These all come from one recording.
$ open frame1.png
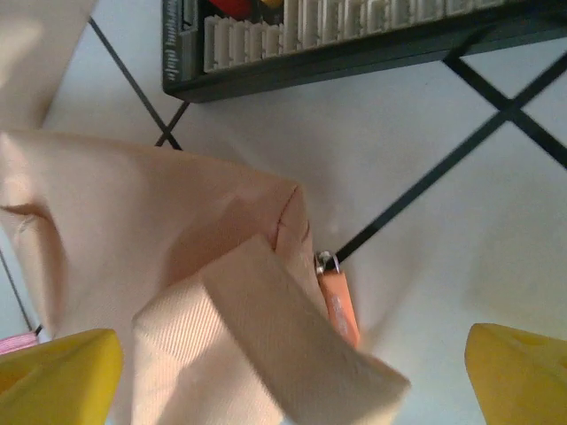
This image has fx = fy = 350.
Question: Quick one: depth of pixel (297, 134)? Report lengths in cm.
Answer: 13.2

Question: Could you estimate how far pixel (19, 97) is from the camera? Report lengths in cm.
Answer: 21.1

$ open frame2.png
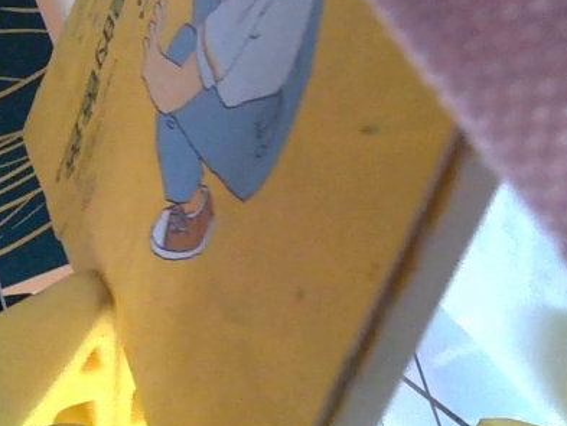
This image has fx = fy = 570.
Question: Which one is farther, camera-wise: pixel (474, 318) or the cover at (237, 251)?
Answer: pixel (474, 318)

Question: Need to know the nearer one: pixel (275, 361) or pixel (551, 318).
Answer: pixel (275, 361)

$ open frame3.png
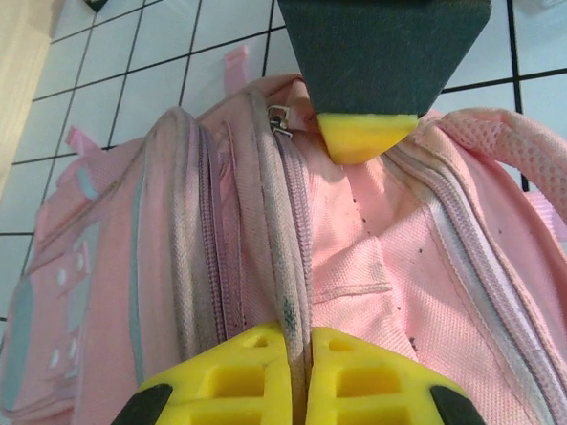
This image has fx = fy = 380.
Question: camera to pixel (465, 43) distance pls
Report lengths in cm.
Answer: 10.1

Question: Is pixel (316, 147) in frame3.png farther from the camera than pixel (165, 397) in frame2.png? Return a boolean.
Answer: true

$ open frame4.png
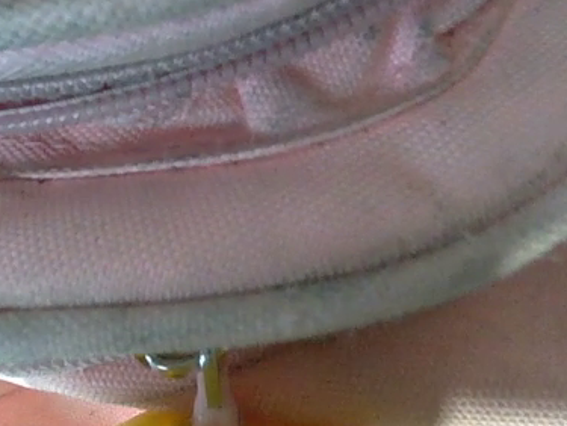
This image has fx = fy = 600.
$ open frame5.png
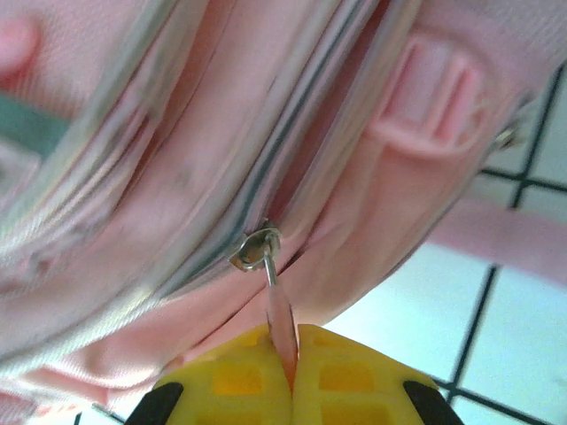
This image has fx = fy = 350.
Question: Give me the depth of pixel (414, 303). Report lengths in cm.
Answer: 16.6

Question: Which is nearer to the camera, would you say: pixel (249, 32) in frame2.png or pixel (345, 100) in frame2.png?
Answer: pixel (345, 100) in frame2.png

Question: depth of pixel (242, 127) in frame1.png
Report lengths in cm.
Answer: 14.5

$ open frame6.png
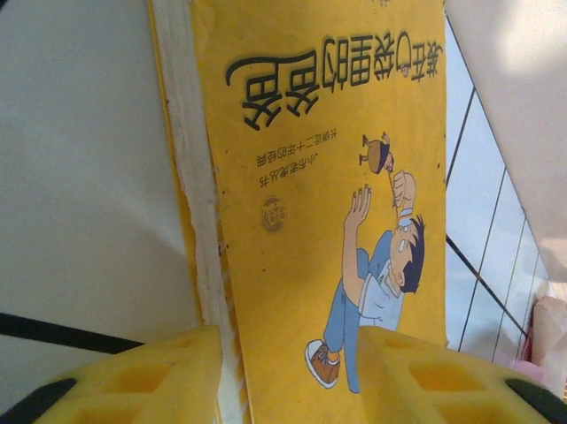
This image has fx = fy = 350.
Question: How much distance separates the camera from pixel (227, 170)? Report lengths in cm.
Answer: 8.2

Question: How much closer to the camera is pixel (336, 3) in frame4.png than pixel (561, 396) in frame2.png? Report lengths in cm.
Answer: 4.7

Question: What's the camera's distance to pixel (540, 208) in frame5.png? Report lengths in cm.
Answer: 14.9

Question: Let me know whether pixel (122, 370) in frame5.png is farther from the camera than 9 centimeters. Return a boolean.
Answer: true

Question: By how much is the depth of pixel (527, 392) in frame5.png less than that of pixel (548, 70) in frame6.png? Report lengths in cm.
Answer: 4.6

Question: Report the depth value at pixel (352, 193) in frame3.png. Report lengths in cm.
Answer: 15.6

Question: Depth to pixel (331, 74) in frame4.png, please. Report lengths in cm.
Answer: 8.3

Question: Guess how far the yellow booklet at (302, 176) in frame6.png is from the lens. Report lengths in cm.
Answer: 9.9

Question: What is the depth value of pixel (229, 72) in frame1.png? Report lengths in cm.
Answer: 12.8

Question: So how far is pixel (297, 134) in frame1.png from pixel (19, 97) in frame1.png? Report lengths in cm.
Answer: 18.9

